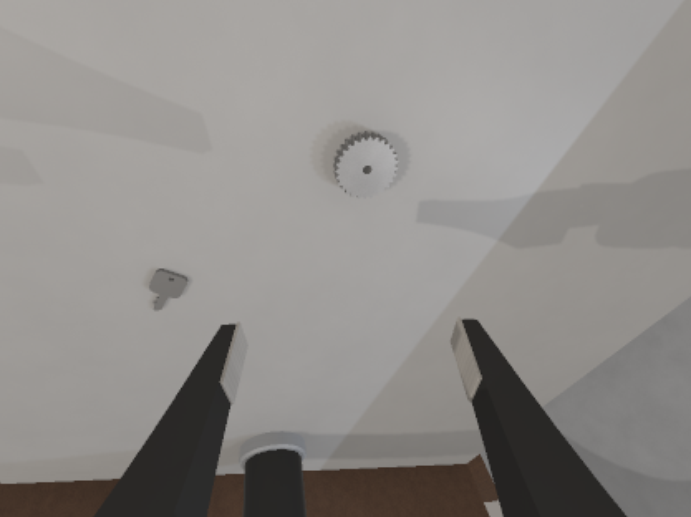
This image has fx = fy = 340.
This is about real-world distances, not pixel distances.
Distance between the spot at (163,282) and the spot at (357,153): 7 inches
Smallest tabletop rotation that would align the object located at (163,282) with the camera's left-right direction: 53°
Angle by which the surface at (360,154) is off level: 0°
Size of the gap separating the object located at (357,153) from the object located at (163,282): 5 inches
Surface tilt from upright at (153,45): 90°
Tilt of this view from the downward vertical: 40°
